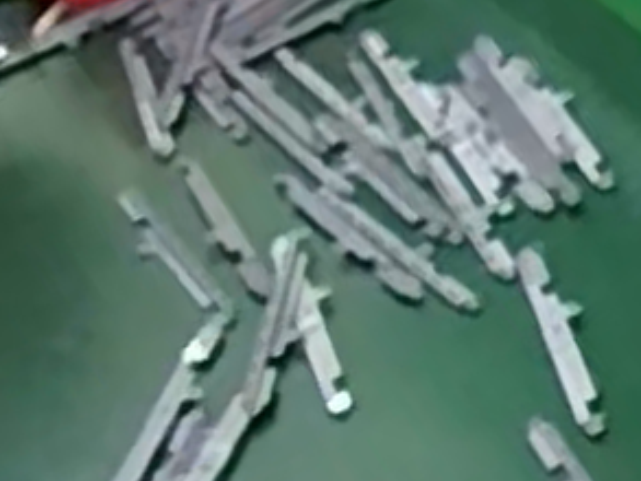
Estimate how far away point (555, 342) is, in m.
0.546
